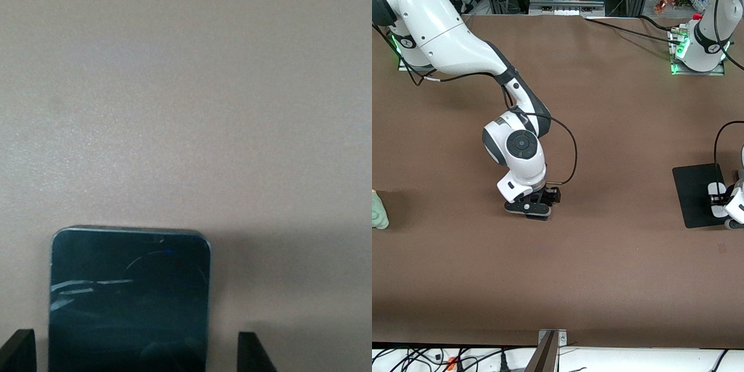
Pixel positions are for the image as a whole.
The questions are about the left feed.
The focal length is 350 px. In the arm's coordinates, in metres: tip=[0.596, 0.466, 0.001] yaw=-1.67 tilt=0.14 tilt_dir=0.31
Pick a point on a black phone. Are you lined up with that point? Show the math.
Black phone: at (128, 302)
Going straight down, the gripper lands at: (139, 340)
Error right in the image ≈ -0.004 m
Error up in the image ≈ 0.020 m
Image right, in the arm's axes = (cos(yaw), sin(yaw)) = (cos(-1.67), sin(-1.67)) = (-0.099, -0.995)
Image up, in the arm's axes = (-sin(yaw), cos(yaw)) = (0.995, -0.099)
Move = error right * image right + error up * image up = -0.004 * (-0.099, -0.995) + 0.020 * (0.995, -0.099) = (0.020, 0.002) m
Goal = tip + move = (0.596, 0.466) + (0.020, 0.002) = (0.616, 0.468) m
Length of the move = sqrt(0.020^2 + 0.002^2) = 0.02010 m
Lined up (within 0.02 m)? 0.02010 >= 0.02, so no
